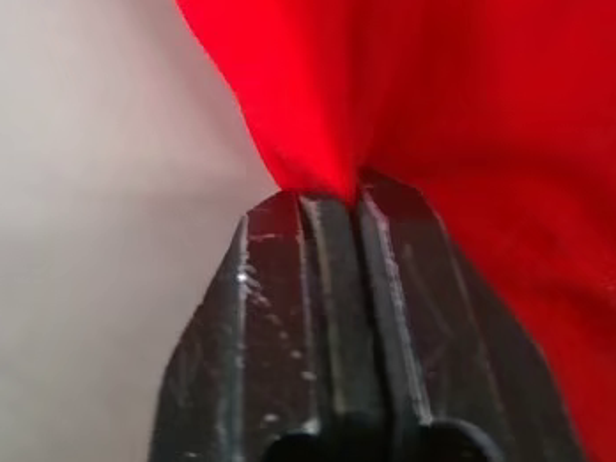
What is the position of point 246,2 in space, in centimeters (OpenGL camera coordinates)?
(-0.8, 2.8, -8.4)

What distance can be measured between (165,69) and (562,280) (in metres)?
0.064

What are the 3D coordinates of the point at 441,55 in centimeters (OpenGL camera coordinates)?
(1.8, 2.4, -9.5)

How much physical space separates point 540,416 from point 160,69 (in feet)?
0.210

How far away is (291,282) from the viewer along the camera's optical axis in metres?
0.066

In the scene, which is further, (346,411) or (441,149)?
(441,149)

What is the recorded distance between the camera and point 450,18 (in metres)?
0.095

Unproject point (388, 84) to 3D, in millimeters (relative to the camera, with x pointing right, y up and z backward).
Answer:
(11, 19, -92)

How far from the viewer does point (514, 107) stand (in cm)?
9.9

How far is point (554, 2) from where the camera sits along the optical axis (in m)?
0.099

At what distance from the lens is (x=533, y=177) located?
0.336 ft

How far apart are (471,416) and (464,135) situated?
0.167ft

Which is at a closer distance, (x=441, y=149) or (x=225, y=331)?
(x=225, y=331)

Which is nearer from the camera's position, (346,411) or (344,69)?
(346,411)

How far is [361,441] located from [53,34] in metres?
0.065

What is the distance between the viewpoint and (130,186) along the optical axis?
0.304ft

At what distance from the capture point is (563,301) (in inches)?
4.08

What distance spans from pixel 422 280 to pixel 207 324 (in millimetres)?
21

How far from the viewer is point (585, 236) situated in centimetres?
10.4

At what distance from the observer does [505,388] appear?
6.0 centimetres
